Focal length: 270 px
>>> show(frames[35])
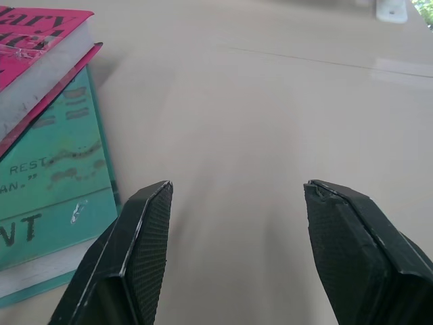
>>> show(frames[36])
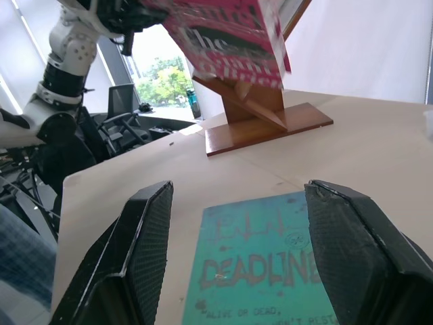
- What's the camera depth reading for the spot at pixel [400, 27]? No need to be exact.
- The camera is 69 centimeters from the spot at pixel [400, 27].
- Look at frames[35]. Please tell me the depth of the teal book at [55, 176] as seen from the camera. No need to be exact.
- It's roughly 15 centimeters from the lens.
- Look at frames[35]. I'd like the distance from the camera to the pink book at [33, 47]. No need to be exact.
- Depth: 19 centimeters.
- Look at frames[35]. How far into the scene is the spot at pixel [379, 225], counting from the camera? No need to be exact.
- I'd say 7 centimeters.
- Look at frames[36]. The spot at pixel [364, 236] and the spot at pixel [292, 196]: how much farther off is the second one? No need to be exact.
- Around 30 centimeters deeper.
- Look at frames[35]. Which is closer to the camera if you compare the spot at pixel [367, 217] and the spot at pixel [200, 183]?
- The spot at pixel [367, 217] is in front.
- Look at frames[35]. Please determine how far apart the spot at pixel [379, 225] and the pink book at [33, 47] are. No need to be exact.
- approx 24 centimeters
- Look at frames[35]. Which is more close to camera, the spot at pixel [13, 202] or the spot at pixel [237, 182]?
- The nearer one is the spot at pixel [13, 202].
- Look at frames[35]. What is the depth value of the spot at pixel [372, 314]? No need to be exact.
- I'd say 6 centimeters.
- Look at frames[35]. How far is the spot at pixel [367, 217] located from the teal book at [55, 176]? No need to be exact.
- They're about 16 centimeters apart.
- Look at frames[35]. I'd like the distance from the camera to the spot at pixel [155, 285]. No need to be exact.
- Its depth is about 8 centimeters.
